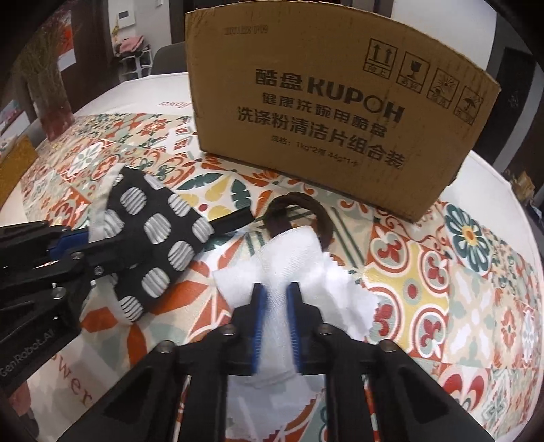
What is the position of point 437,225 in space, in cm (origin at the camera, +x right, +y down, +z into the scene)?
(17.2, -1.0, 17.3)

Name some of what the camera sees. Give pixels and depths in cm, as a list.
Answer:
- white cloth [296,258]: 12.9 cm

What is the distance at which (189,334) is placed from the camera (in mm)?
113

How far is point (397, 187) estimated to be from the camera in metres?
0.146

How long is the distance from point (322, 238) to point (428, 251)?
0.109 m

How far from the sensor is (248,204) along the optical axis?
171 millimetres

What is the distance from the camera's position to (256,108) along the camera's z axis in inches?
5.53

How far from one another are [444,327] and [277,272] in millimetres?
145

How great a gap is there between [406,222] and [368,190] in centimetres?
5.3

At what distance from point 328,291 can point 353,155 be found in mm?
100

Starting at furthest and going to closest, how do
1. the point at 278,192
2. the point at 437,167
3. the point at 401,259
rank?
1. the point at 278,192
2. the point at 401,259
3. the point at 437,167

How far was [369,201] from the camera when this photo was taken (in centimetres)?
17.1

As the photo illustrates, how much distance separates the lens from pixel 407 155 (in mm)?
121

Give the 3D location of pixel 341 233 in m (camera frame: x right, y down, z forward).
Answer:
(0.052, -0.001, 0.160)

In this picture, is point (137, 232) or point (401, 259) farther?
point (401, 259)

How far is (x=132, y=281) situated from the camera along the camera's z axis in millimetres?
98

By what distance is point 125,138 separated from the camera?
0.240m

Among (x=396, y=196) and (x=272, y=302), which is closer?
(x=272, y=302)
